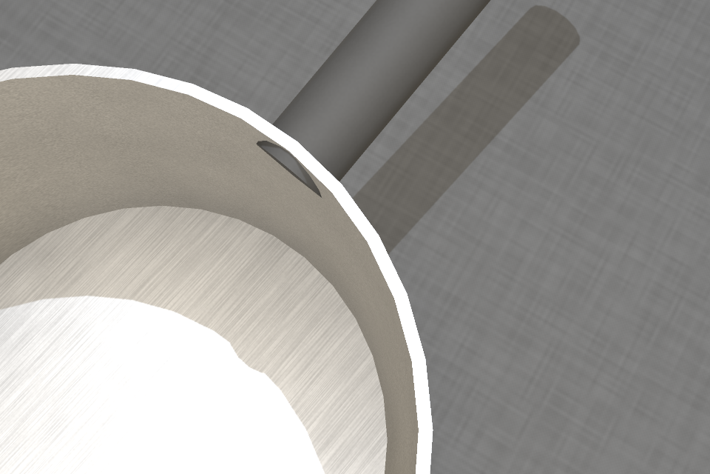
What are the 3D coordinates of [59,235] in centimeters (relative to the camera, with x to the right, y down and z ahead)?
(-10.4, 0.0, 26.6)

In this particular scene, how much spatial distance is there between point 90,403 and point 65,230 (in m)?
0.061

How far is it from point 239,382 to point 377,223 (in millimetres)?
73

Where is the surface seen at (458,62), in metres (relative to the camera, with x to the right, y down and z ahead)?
(0.039, -0.067, 0.290)

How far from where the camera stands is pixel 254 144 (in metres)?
0.190

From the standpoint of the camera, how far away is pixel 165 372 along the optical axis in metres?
0.253

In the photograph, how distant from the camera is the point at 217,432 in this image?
0.813ft

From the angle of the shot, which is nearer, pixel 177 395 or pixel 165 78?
pixel 165 78

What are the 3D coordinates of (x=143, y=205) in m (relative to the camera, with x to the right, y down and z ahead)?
(-0.074, -0.011, 0.268)

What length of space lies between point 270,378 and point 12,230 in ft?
0.323

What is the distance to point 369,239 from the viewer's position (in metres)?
0.171

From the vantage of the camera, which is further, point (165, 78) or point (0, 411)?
point (0, 411)

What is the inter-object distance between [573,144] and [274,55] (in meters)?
0.118

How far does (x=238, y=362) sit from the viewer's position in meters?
0.254

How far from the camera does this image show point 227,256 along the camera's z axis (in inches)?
10.40

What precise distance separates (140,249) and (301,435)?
8.5 cm

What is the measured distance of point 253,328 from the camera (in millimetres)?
257

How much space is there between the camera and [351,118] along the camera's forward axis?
0.588ft

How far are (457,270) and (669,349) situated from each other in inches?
3.02

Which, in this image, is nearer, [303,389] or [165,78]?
[165,78]

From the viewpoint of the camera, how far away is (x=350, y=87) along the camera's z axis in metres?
0.179
